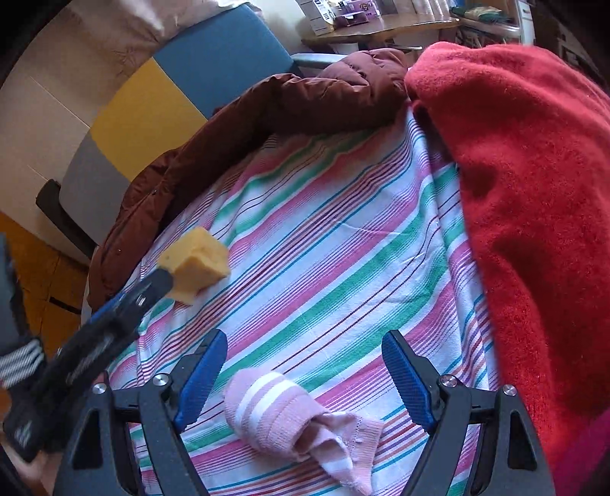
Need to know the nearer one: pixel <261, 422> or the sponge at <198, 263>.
pixel <261, 422>
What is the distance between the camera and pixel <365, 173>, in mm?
214
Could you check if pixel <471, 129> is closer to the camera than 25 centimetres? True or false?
True
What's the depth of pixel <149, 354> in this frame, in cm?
23.9
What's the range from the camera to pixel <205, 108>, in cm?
60.3
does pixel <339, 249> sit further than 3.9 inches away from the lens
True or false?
True
